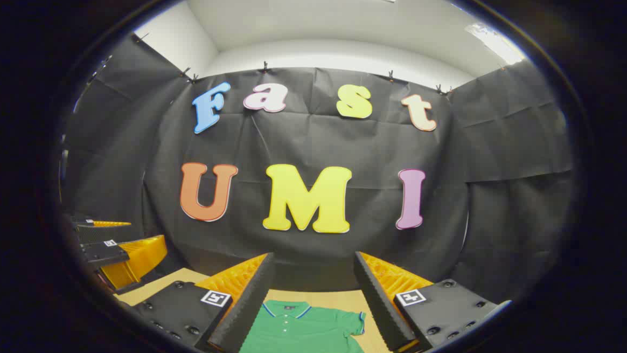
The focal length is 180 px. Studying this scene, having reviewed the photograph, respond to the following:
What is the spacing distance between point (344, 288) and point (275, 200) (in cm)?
55.3

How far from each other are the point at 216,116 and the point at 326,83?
648 mm

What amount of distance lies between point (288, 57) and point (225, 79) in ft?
1.632

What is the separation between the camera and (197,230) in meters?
0.607

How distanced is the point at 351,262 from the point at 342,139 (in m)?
0.623

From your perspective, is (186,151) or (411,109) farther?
(411,109)

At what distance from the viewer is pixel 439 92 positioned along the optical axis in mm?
976

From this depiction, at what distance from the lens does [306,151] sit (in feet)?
2.457

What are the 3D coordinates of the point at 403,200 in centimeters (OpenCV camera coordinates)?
(40.8, 12.2, 69.8)

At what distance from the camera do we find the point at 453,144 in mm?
806

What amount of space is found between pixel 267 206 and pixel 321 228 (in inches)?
9.48

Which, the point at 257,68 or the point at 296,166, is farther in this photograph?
the point at 257,68

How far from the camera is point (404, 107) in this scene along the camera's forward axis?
88.5 cm

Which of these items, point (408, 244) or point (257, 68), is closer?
point (408, 244)

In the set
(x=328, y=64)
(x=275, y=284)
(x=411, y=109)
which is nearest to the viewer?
(x=275, y=284)

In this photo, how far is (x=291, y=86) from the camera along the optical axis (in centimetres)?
85.1

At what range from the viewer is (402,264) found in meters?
0.641

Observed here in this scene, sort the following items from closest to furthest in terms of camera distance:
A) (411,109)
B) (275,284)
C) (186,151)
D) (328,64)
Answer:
(275,284) → (186,151) → (411,109) → (328,64)

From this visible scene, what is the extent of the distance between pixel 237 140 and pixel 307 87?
0.513 metres

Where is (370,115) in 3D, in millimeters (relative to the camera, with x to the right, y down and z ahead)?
(311, -376, 850)

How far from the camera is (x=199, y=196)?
647 mm

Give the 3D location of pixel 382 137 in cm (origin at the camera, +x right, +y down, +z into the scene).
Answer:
(34.8, -22.4, 80.9)

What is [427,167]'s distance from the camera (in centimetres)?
75.6
